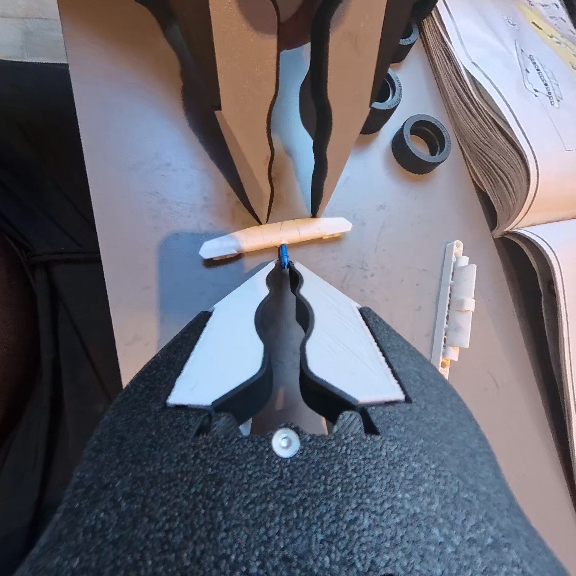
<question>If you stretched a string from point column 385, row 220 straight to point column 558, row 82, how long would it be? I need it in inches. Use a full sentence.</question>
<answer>The actual distance between point column 385, row 220 and point column 558, row 82 is close to 8 in.</answer>
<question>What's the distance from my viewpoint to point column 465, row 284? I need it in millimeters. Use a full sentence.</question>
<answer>Point column 465, row 284 sits 160 mm from the camera.</answer>
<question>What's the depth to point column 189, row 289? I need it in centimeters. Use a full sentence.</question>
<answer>The camera sees point column 189, row 289 at a depth of 14 cm.</answer>
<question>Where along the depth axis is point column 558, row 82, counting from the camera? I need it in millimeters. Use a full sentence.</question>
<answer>From the viewpoint of this photo, point column 558, row 82 is 198 mm away.</answer>
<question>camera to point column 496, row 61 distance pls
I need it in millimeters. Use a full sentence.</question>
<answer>Point column 496, row 61 sits 193 mm from the camera.</answer>
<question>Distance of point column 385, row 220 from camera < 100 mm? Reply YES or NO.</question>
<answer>NO</answer>
